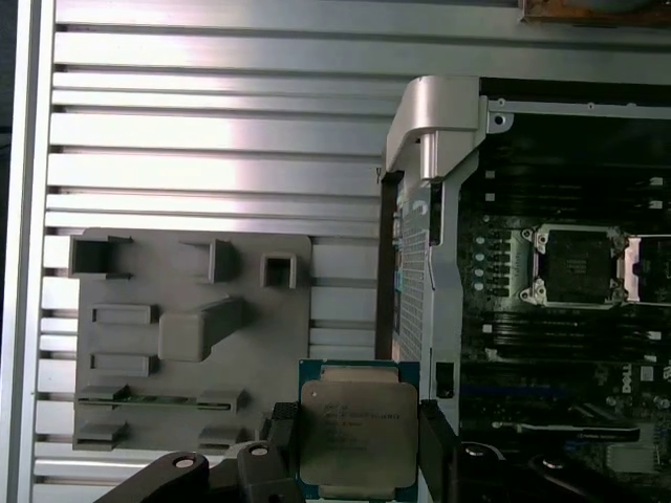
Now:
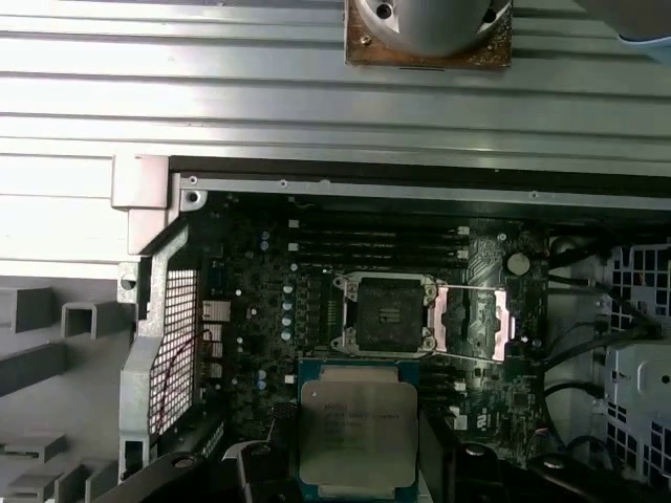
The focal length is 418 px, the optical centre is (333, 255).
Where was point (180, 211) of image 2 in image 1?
[487, 133]
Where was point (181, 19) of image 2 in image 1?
out of view
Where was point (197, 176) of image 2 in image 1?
[505, 98]
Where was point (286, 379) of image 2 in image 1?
[484, 329]
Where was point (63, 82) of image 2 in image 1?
[238, 37]
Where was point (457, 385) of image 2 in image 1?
[652, 334]
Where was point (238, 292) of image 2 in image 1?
hidden
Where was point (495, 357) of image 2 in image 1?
out of view
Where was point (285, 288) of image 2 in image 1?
[478, 239]
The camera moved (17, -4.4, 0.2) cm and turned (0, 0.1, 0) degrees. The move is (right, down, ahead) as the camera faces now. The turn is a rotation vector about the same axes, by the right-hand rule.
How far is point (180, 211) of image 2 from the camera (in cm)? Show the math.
In image 1: (487, 133)
Lens distortion: small
Without the rotation = (487, 133) rotated by (0, -0.1, 0) degrees = (486, 133)
Disparity in x = 486 − 180 = 306 px
Pixels from centre = 486 − 333 = 153 px
Depth = (focal length × move right − pixels from centre × move ahead) ÷ disparity = (418 × 17 − 153 × 0.2) ÷ 306 = (7106 − 30.6) ÷ 306 = 7075.4 ÷ 306 = 23.1 cm
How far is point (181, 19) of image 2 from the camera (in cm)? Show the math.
In image 1: out of view, so can't triangulate
Depth ≈ 40.3 cm
